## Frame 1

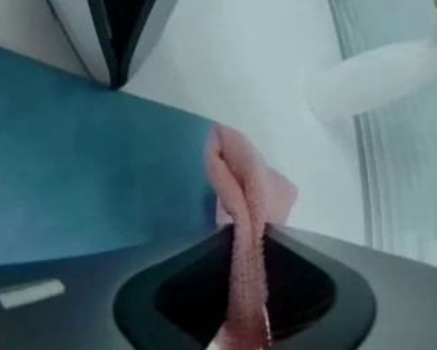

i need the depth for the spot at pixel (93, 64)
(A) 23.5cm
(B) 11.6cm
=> B
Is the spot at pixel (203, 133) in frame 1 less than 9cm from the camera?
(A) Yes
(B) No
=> B
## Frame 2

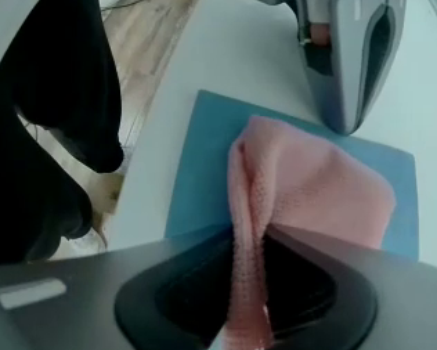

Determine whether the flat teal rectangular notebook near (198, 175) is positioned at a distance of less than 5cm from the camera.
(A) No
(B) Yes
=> A
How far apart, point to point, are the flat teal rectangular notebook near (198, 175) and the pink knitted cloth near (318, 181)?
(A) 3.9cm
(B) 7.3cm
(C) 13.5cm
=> B
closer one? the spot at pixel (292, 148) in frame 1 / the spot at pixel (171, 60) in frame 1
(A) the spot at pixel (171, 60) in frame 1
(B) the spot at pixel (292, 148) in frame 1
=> A
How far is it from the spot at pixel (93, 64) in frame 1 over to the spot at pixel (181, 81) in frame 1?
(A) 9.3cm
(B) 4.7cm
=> A
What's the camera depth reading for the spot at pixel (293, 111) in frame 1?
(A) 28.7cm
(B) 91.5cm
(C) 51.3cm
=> A
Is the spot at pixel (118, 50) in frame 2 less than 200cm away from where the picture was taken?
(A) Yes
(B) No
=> A
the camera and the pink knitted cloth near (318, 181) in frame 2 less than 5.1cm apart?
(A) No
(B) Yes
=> A
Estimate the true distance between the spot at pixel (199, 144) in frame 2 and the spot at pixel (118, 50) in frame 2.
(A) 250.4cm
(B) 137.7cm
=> B
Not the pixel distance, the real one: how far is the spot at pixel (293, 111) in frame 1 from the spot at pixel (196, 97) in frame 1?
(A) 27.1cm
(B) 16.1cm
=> B
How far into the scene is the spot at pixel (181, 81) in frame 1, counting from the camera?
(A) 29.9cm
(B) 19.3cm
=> B
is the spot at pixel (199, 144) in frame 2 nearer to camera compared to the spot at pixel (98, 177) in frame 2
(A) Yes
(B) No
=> A
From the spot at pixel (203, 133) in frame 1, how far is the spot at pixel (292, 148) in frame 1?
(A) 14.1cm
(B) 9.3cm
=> A
